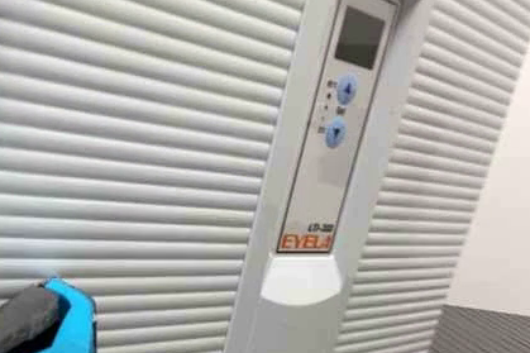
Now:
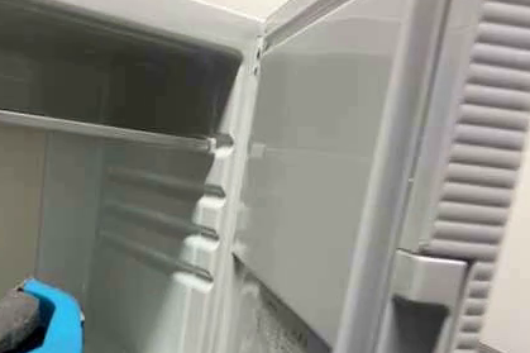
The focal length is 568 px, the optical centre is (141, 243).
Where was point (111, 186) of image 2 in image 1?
hidden
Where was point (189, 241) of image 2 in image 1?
hidden
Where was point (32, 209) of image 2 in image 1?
hidden
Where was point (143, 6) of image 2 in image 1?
out of view
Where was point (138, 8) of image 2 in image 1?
out of view
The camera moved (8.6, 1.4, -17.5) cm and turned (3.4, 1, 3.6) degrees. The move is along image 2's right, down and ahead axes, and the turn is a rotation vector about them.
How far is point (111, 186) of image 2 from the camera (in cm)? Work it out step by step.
In image 1: hidden, so can't triangulate
Depth ≈ 76.8 cm
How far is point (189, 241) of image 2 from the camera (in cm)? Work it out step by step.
In image 1: hidden, so can't triangulate
Depth ≈ 62.9 cm
